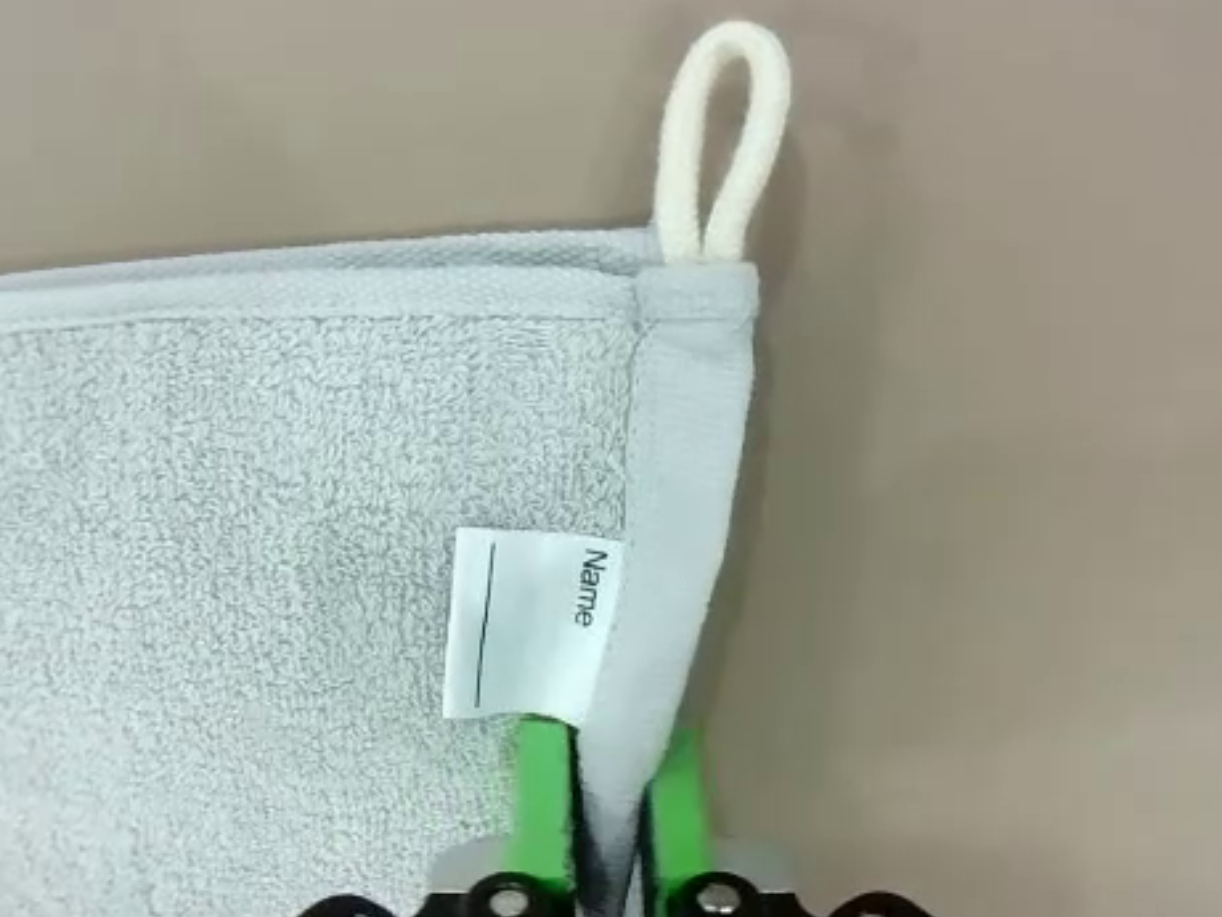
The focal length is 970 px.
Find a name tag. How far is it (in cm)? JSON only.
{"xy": [531, 624], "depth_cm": 14.8}
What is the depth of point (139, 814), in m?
0.161
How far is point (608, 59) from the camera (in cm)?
13.6
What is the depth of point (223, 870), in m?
0.163
